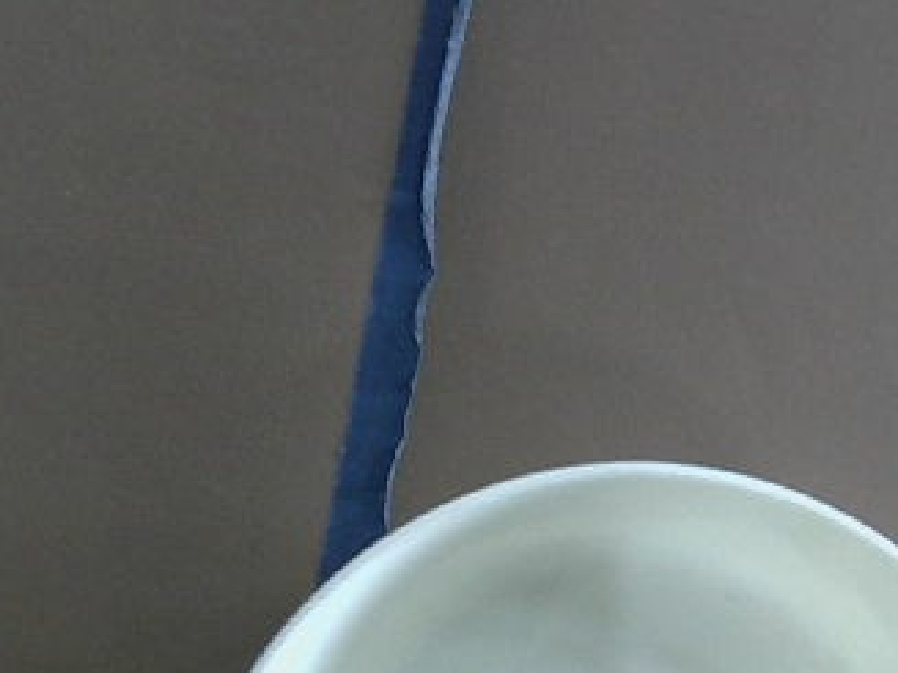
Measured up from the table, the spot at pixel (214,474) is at 0 millimeters.
